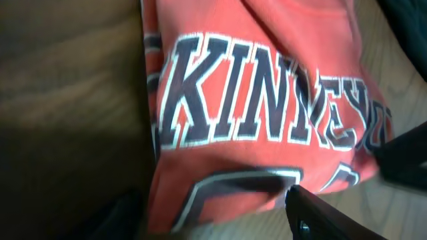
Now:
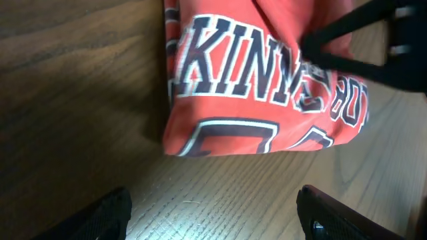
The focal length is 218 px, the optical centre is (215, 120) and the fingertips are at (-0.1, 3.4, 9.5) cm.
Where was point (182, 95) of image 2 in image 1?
[168, 147]
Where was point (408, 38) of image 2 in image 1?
out of view
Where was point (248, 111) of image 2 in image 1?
[261, 157]
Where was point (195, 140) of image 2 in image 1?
[190, 208]
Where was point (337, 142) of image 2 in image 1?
[364, 176]
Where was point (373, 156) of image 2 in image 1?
[402, 186]
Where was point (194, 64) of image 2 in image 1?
[181, 102]
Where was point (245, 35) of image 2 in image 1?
[248, 56]
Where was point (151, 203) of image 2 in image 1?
out of view
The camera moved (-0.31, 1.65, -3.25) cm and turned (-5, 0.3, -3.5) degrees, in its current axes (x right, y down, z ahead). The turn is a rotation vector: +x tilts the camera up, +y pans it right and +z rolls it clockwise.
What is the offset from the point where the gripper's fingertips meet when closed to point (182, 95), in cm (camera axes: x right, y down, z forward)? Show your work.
In image 1: (168, 147)
Lens distortion: small
Corrected for the turn = (168, 147) rotated by (5, -0.3, 3.5) degrees = (166, 125)
Disparity in y = 125 - 95 = 30 px
Pixels from centre = 125 - 120 = 5 px
Depth = (focal length × move down - pixels from centre × move ahead) / disparity = (218 × 1.65 - 5 × (-3.25)) / 30 = (359.7 - (-16.25)) / 30 = 375.95 / 30 = 12.5 cm
Right of the camera = (x - centre x) × depth / focal length = (182 - 215) × 12.5 / 218 = -1.9 cm
Down from the camera = (y - centre y) × depth / focal length = (95 - 120) × 12.5 / 218 = -1.4 cm
From the fingertips = (right, down, depth) - fingertips = (-1.9, -1.4, 12.5) - (-0.1, 3.4, 9.5) = (-1.8, -4.8, 3.0) cm
If I closed now, would that point be between the fingertips? no
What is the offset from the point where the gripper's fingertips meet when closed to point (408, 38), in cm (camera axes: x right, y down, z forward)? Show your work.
In image 1: out of view, so can't triangulate
Depth ≈ 12.5 cm
Right of the camera ≈ 11.3 cm
Down from the camera ≈ -4.8 cm
From the fingertips = (right, down, depth) - fingertips = (11.3, -4.8, 12.5) - (-0.1, 3.4, 9.5) = (11.4, -8.2, 3.0) cm
If I closed now, would that point be between the fingertips? no
